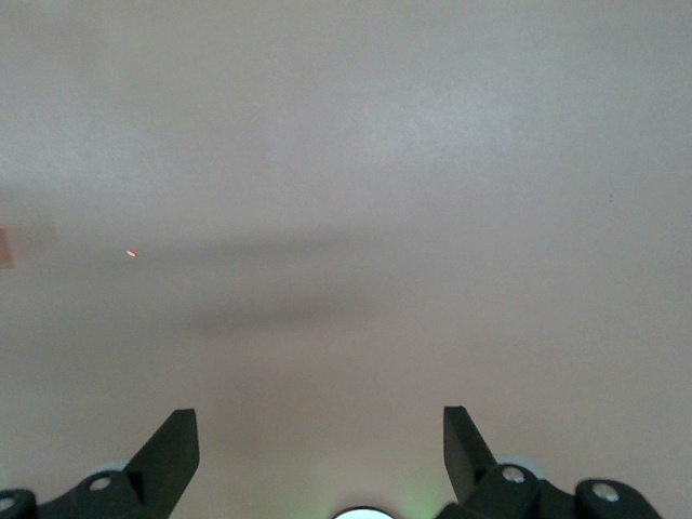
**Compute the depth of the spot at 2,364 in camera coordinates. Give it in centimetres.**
Approximately 70 cm

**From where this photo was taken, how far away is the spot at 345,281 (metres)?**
Approximately 0.63 m

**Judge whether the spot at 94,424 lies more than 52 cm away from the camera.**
Yes

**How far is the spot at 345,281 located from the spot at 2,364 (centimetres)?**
Approximately 60 cm

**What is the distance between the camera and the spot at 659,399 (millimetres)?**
Approximately 640 mm

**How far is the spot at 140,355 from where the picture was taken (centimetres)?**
Approximately 68 cm

